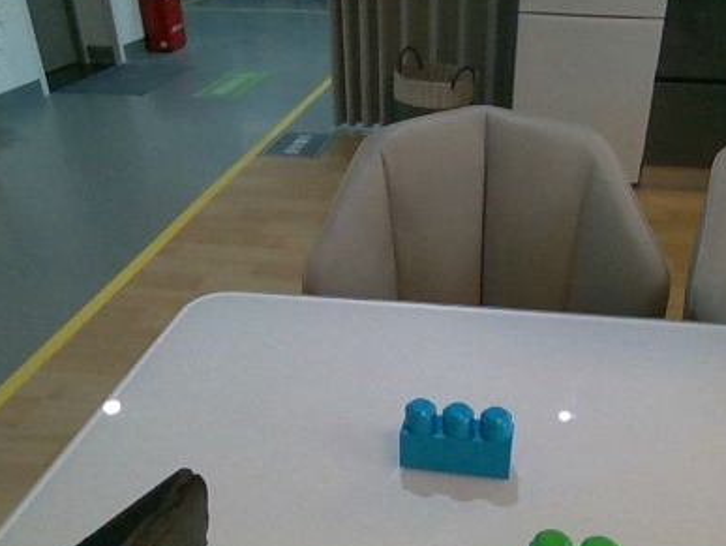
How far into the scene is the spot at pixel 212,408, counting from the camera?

approximately 74.0 centimeters

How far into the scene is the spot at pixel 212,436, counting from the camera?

approximately 70.0 centimeters

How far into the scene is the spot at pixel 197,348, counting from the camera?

approximately 84.8 centimeters

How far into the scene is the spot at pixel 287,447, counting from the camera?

approximately 67.8 centimeters

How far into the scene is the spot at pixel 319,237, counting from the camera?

approximately 99.6 centimeters

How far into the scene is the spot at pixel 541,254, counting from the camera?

approximately 96.5 centimeters

